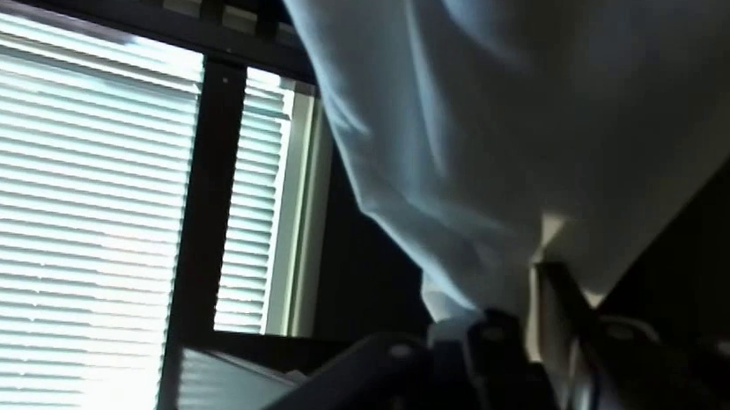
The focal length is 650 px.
From the viewpoint of this photo, the spot at <189, 265> is 1.25 meters away.
In camera coordinates, the spot at <340, 287> has a depth of 1.43 meters.
Of the spot at <297, 185> and the spot at <382, 348>, the one in front from the camera's view is the spot at <382, 348>.
The spot at <189, 265> lies at a distance from the spot at <280, 309> of about 0.22 meters.
The depth of the spot at <326, 193> is 1.42 meters.
